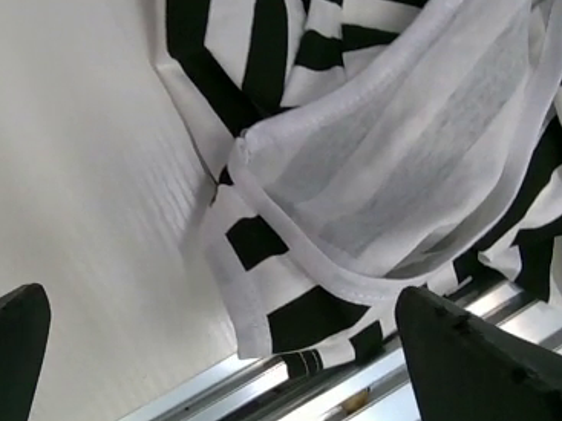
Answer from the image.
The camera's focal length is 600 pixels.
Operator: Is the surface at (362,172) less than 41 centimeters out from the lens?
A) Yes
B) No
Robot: A
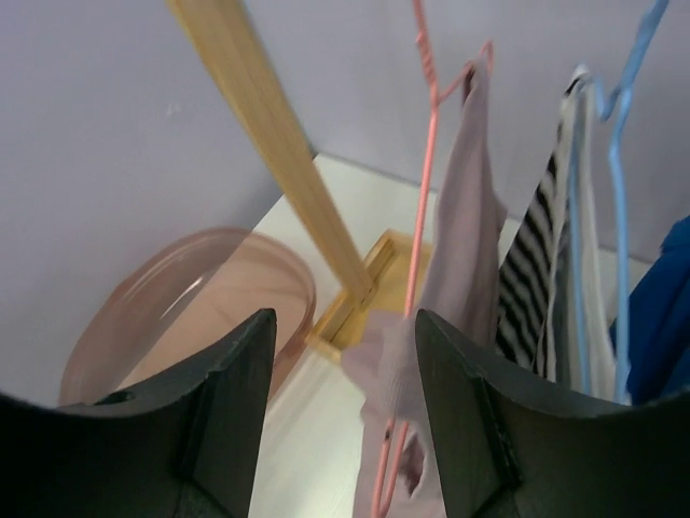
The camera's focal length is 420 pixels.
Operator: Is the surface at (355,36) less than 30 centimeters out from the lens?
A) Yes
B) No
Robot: B
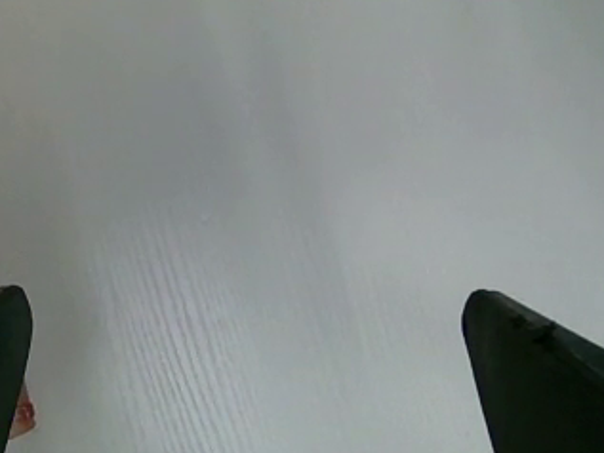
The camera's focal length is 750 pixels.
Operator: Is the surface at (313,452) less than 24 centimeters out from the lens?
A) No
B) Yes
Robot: A
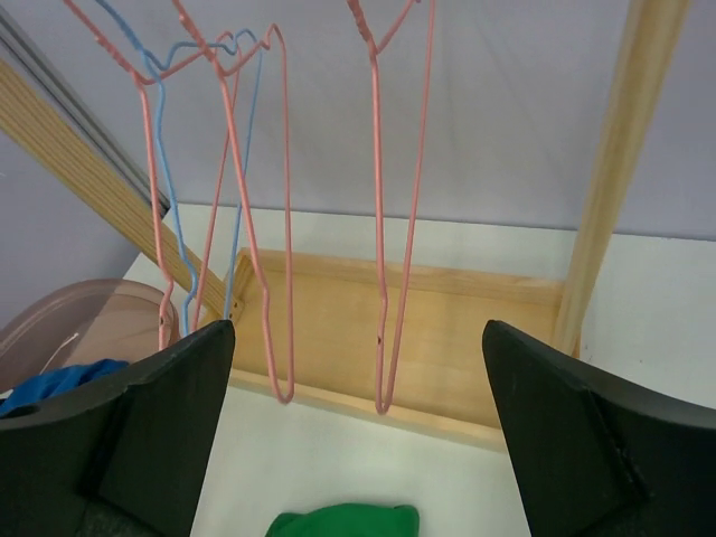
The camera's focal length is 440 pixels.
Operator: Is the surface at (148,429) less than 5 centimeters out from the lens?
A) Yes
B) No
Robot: B
